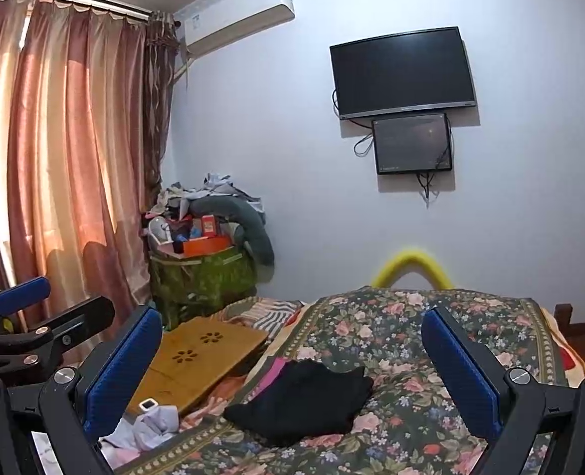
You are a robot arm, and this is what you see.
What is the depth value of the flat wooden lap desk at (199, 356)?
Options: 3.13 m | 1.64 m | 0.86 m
0.86 m
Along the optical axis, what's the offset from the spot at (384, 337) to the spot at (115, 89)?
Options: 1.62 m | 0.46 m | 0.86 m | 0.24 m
0.86 m
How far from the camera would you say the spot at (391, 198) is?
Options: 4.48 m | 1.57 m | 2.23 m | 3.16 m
1.57 m
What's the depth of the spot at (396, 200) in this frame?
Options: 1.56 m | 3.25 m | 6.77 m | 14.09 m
1.56 m
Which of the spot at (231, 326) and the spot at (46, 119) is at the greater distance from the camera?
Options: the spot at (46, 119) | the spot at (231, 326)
the spot at (46, 119)
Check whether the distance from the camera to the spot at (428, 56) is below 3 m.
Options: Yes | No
Yes
